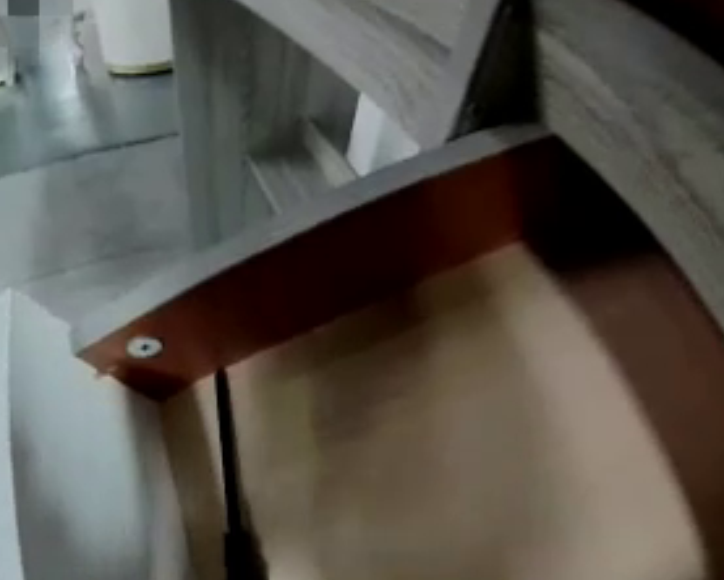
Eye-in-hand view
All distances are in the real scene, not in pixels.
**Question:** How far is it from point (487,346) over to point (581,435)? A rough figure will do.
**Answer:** 47 millimetres

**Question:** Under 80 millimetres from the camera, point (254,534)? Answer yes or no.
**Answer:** no

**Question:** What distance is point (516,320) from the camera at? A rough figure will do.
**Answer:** 160 millimetres

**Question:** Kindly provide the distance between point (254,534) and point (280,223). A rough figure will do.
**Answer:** 109 millimetres

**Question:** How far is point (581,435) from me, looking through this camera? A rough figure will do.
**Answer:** 135 millimetres

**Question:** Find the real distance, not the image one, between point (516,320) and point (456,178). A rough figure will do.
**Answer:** 62 millimetres

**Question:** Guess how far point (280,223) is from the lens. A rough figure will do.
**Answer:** 120 millimetres

